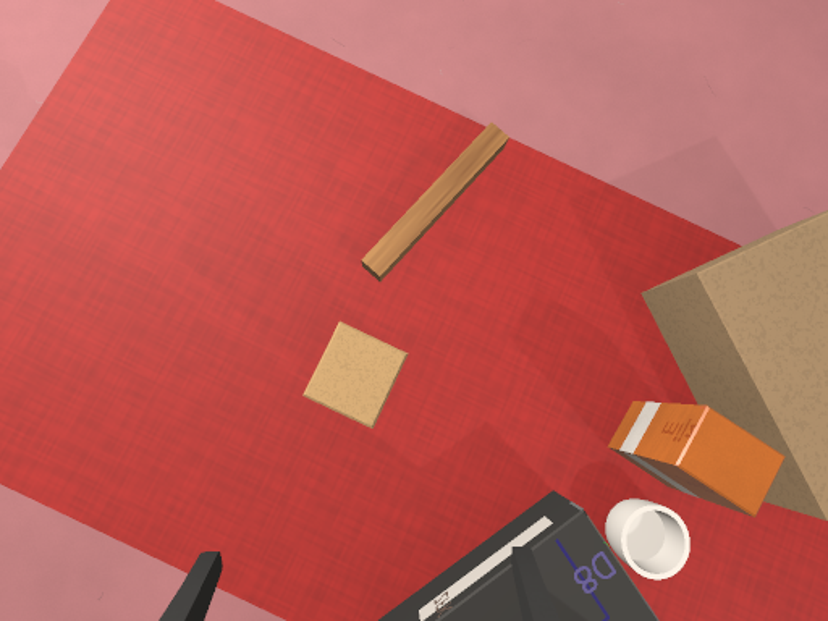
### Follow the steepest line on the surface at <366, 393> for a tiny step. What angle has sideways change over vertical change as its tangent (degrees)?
90

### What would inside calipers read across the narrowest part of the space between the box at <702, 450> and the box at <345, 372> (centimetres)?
11

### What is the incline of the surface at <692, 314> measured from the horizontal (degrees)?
90

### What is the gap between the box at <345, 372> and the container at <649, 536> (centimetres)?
12

